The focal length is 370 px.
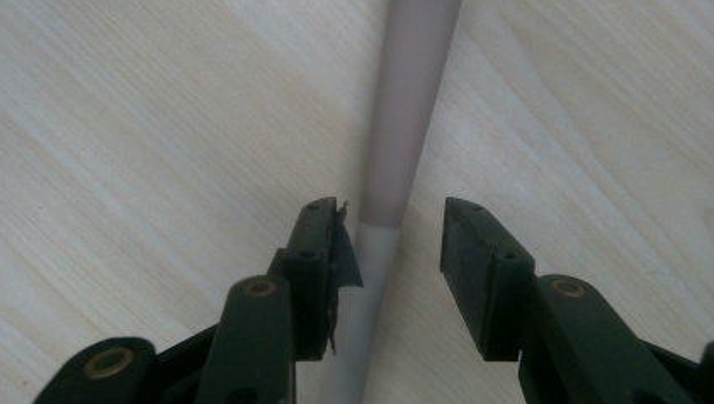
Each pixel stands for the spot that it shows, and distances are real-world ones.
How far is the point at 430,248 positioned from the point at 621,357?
0.088 meters

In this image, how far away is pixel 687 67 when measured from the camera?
0.135m

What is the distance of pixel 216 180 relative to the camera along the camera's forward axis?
0.137m

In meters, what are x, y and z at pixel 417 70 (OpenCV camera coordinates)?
(0.018, -0.040, 0.111)

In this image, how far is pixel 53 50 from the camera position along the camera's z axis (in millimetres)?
133

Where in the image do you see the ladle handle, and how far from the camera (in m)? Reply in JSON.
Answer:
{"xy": [402, 151], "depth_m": 0.105}

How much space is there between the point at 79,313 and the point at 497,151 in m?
0.171

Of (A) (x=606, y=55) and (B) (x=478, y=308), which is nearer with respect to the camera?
(B) (x=478, y=308)

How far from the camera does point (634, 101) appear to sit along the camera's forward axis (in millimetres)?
136

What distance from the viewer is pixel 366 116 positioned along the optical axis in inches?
5.35

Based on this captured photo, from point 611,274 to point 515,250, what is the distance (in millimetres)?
95

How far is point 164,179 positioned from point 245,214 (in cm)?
3.3

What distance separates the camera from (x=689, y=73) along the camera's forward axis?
136mm

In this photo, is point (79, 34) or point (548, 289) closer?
point (548, 289)

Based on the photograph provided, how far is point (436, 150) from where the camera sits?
0.450ft

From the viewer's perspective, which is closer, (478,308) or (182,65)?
(478,308)

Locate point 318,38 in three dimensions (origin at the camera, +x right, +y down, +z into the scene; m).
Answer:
(-0.014, -0.060, 0.134)

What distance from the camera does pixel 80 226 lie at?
13.8 centimetres
